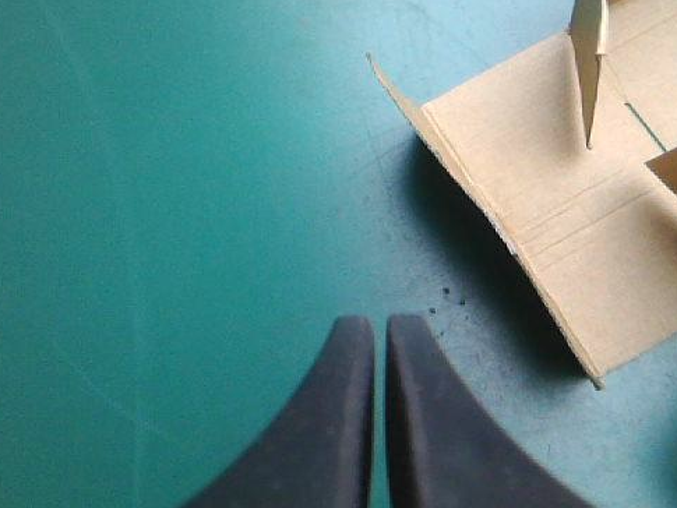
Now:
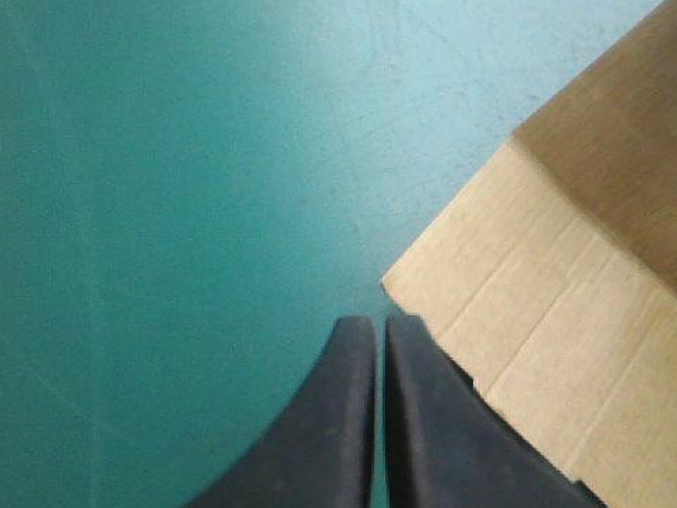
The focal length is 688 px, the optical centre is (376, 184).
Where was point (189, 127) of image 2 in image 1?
[228, 139]
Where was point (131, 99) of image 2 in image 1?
[174, 113]
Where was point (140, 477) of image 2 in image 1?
[180, 476]
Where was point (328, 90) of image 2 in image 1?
[361, 102]
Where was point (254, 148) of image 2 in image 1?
[290, 159]
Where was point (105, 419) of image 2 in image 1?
[147, 418]
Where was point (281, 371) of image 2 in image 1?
hidden
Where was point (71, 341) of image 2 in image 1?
[116, 343]
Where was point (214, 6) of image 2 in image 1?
[252, 23]
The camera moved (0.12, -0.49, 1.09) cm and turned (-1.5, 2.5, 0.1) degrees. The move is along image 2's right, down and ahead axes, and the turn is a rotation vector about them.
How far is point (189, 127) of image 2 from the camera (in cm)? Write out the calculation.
Match in image 1: (228, 139)
Lens distortion: small
Corrected for the turn = (228, 139) rotated by (1.5, -2.5, -0.1) degrees = (196, 121)
Shift in x = 196 - 189 = 7 px, too small to triangulate
Estimated depth ≈ 40.1 cm
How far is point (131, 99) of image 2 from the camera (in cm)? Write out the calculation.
Match in image 1: (174, 113)
Lens distortion: small
Corrected for the turn = (174, 113) rotated by (1.5, -2.5, -0.1) degrees = (140, 94)
Shift in x = 140 - 131 = 9 px, too small to triangulate
Estimated depth ≈ 40.9 cm
